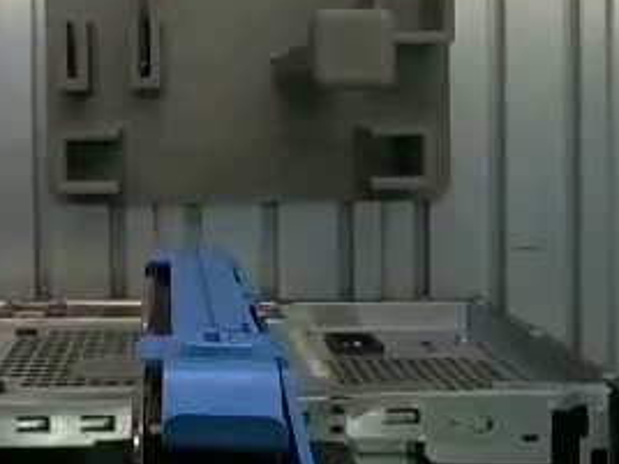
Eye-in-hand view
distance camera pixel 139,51 44.6 cm
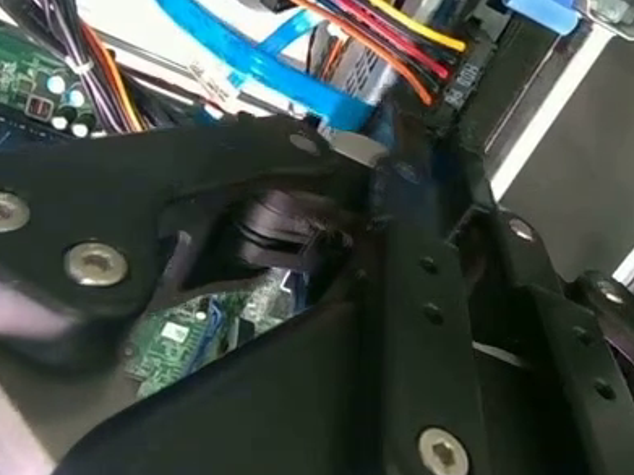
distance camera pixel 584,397 8.1 cm
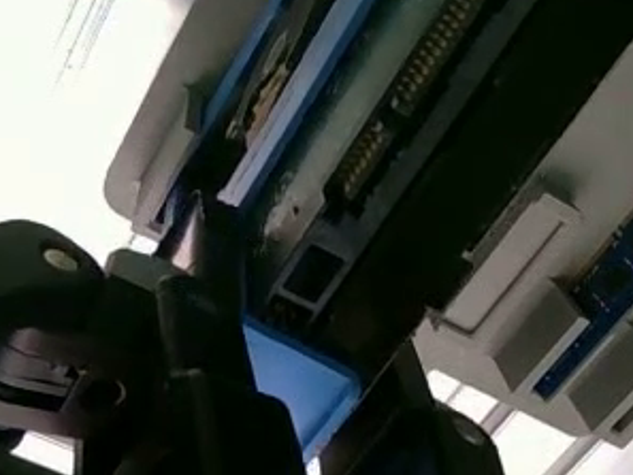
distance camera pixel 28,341 10.2 cm
